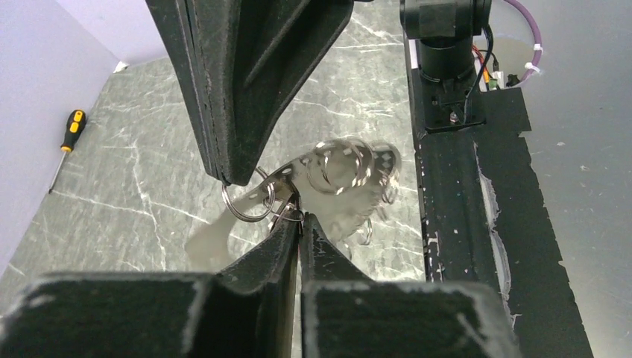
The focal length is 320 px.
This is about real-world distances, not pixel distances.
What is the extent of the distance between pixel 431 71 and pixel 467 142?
106 millimetres

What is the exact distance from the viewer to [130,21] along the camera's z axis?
724 mm

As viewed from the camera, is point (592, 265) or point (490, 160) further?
point (490, 160)

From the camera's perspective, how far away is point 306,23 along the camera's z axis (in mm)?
117

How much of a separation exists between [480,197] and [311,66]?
11.41 inches

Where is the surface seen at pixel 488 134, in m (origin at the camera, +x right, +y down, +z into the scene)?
(0.201, -0.054, 0.370)

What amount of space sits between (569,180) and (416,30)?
219 millimetres

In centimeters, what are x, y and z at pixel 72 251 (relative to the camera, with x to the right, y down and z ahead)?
(-39.9, 11.6, 52.4)

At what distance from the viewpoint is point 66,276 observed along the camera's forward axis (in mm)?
35

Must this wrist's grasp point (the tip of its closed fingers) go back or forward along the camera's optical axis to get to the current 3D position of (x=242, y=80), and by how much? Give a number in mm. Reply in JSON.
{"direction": "back", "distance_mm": 50}

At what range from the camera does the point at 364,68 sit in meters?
0.499

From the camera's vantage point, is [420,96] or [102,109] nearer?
[420,96]

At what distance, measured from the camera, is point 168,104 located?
2.092ft

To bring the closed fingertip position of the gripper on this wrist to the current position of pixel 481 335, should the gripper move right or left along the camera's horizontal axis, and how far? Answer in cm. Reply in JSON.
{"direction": "right", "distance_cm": 2.2}

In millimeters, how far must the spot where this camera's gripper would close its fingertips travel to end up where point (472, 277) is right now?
238

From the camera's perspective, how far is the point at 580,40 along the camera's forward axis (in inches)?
15.35

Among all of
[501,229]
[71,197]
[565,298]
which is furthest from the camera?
[71,197]

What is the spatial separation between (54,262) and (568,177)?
2.401 ft

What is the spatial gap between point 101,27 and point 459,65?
31.03 inches

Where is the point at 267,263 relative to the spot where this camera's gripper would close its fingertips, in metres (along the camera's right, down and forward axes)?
(-0.007, 0.005, -0.062)

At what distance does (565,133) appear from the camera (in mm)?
342

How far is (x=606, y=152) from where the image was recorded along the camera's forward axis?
0.320 meters

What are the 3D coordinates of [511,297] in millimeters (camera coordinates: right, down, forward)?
(178, 105, 288)

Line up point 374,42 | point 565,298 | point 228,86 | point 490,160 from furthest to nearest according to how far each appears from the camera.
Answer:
1. point 374,42
2. point 490,160
3. point 565,298
4. point 228,86

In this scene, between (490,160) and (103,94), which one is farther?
(103,94)

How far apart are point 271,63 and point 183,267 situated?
39.4 centimetres

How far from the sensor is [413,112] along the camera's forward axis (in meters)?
0.431
